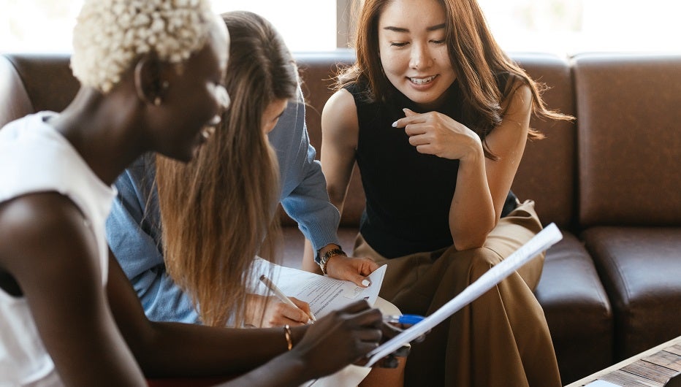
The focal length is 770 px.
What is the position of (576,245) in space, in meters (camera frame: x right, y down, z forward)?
(0.73, 0.16, 2.38)

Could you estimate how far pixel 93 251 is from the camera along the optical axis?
2.82ft

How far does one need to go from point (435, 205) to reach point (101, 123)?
126 centimetres

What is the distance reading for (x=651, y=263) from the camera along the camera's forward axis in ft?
7.13

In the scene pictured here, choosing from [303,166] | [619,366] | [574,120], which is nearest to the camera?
[619,366]

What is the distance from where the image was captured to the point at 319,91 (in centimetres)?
255

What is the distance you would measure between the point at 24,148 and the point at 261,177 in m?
0.44

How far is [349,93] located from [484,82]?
14.2 inches

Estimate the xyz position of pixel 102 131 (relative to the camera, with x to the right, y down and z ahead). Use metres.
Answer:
(-0.28, -0.07, 0.90)

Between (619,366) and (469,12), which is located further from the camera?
(469,12)

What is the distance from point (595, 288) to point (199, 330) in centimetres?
124

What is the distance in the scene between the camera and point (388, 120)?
204 cm

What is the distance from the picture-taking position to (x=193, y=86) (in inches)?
35.1

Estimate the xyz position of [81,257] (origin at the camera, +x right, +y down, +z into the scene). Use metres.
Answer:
(-0.28, 0.07, 0.84)

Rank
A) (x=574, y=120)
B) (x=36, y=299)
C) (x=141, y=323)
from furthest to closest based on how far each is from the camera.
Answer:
(x=574, y=120), (x=141, y=323), (x=36, y=299)

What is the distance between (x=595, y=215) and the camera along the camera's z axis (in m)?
2.53

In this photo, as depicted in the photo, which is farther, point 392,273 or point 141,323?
point 392,273

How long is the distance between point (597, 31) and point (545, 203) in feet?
2.87

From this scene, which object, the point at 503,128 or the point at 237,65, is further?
the point at 503,128

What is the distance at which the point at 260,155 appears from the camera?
1.23 metres

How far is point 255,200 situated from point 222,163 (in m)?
0.08

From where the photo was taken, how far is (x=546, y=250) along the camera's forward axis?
2355 mm

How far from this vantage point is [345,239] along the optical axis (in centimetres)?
242
